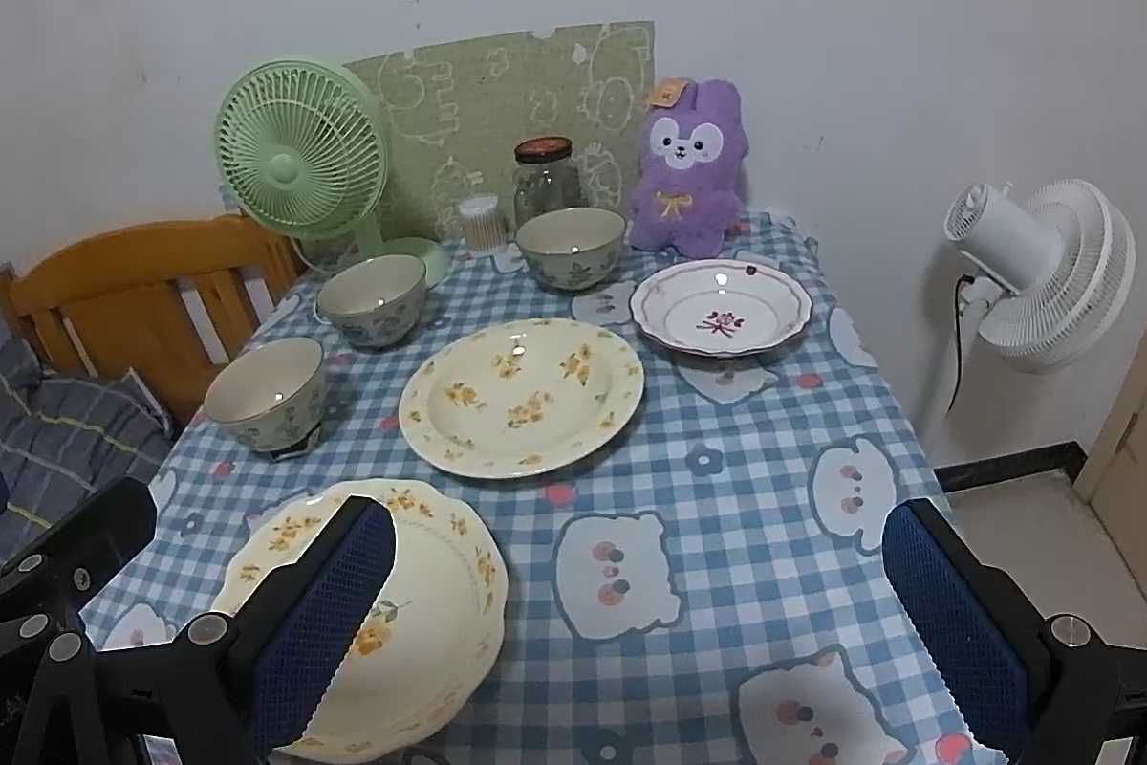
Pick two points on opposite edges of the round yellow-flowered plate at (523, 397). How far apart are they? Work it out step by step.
True size ≈ 20.5 cm
Opposite edges: (398, 419), (643, 378)
Size in the image = √((643 - 398)² + (419 - 378)²) = 248 px
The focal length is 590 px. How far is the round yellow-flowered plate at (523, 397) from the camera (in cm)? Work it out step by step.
Depth = focal length × true size / size in the image = 590 × 20.5 / 248 = 48.8 cm
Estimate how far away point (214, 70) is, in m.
0.629
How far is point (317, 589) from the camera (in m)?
0.078
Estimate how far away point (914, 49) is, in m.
0.684
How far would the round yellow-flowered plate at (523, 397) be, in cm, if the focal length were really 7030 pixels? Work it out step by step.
Depth = focal length × true size / size in the image = 7030 × 20.5 / 248 = 581.1 cm
